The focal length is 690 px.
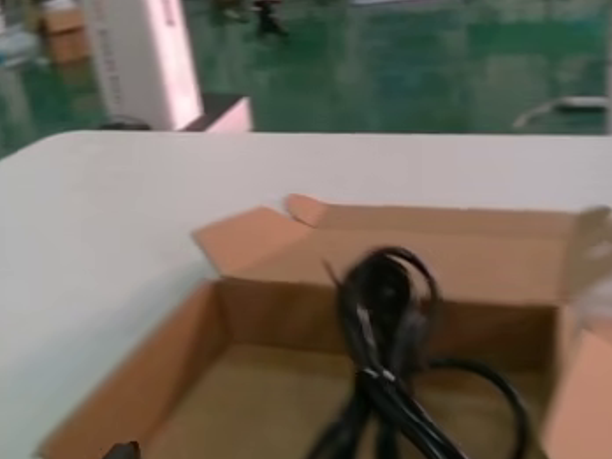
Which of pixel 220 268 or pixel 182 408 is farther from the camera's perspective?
pixel 220 268

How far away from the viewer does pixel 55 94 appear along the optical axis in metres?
4.21

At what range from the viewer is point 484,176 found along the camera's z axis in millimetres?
688

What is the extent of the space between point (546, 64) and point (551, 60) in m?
0.04

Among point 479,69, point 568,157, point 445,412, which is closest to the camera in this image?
point 445,412

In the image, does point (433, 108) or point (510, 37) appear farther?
point (510, 37)

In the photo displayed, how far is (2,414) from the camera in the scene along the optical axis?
484 mm

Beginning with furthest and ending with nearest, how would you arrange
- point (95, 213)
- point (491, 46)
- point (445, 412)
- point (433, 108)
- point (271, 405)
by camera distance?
point (491, 46) > point (433, 108) > point (95, 213) > point (271, 405) > point (445, 412)

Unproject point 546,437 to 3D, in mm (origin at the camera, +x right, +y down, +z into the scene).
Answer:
(101, 87, 291)

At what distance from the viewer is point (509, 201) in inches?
24.91

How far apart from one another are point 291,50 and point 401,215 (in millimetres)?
3796

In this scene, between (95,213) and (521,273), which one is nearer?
(521,273)

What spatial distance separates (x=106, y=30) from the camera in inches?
85.82

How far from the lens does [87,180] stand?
854 mm

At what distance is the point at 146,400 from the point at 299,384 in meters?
0.09

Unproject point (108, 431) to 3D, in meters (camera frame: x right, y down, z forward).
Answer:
(-0.108, 0.111, 0.398)

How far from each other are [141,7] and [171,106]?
0.32 metres

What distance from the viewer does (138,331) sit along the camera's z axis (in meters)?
0.55

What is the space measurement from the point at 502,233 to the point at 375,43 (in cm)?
377.7

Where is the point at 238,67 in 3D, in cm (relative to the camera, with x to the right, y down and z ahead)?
(-40.3, -97.4, 411.4)

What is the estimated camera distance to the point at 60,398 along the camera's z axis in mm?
488

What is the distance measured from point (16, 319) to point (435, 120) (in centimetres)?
248.5

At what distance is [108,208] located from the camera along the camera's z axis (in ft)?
2.52
